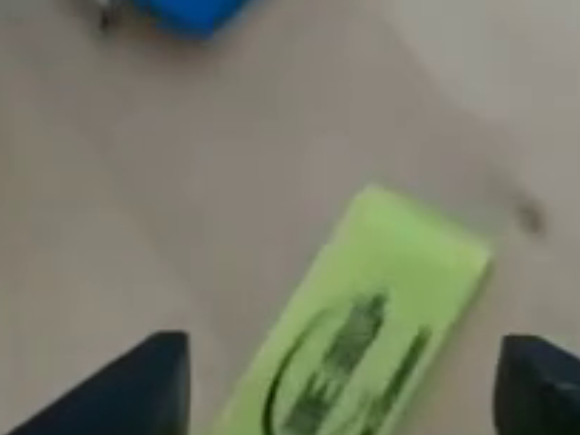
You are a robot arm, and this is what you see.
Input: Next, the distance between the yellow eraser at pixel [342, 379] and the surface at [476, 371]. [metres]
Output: 0.018
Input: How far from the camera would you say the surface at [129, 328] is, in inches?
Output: 5.3
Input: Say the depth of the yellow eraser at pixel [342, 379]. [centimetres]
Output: 12.7
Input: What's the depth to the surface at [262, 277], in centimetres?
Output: 13.4
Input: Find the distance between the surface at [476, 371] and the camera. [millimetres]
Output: 126
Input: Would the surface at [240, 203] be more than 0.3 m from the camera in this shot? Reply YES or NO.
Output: NO
